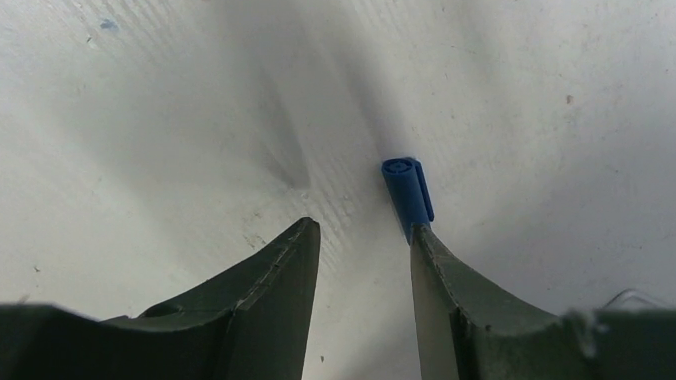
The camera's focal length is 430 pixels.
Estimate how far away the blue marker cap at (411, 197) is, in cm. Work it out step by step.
Actual span: about 1.4 cm
Endpoints: (393, 203), (427, 192)
Span in pixels = sqrt((427 - 393)^2 + (203 - 192)^2) = 36 px
Distance from the camera = focal length * actual span / span in pixels = 430 * 1.4 / 36 = 16.7 cm
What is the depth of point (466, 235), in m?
0.191
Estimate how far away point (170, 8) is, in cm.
11.5
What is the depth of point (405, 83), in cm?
14.3
